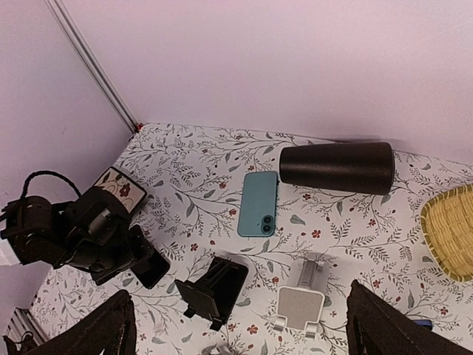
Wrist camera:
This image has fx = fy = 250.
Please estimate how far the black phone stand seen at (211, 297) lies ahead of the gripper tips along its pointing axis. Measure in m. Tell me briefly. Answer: 0.155 m from the fingertips.
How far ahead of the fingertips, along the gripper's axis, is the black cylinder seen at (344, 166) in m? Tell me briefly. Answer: 0.317 m from the fingertips.
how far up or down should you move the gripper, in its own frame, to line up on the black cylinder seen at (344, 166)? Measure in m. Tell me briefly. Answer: Move the gripper 0.073 m down.
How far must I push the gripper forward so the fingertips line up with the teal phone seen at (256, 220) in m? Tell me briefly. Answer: Close to 0.332 m.
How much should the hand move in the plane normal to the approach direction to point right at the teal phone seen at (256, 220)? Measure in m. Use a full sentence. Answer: The gripper should go 0.037 m to the right and 0.190 m down.
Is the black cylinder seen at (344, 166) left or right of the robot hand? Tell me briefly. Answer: Looks like right.
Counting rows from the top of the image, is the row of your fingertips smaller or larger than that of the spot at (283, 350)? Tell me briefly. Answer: The row number is smaller for the fingertips.
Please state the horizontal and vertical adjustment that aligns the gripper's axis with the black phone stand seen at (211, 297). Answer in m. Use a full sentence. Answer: Move the gripper 0.037 m to the left and 0.199 m down.
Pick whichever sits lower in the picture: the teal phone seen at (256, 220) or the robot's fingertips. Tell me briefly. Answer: In the picture, the robot's fingertips appear lower than the teal phone seen at (256, 220).
